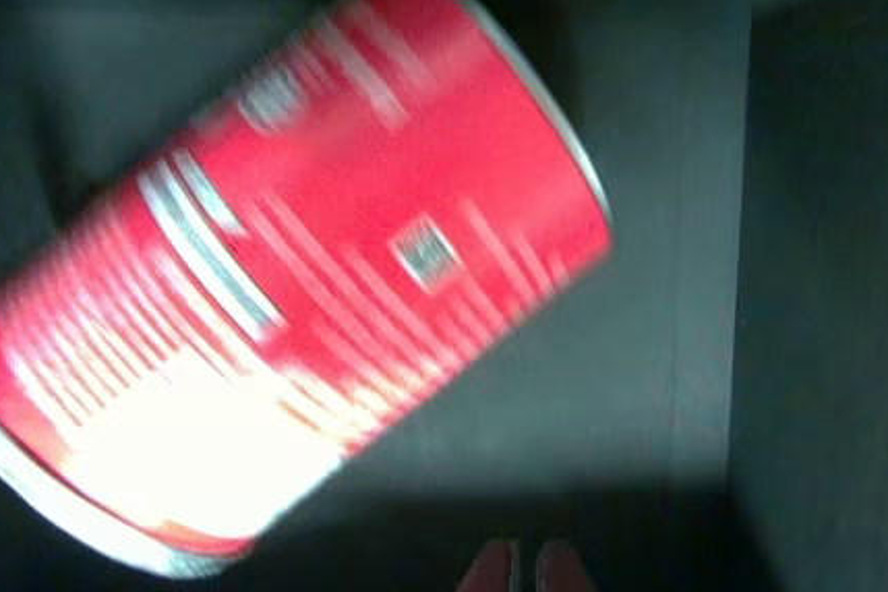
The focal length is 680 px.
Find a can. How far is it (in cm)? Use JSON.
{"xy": [361, 218], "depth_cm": 10.1}
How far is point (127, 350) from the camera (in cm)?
10.0
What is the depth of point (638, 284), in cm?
18.8
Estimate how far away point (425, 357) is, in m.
0.112
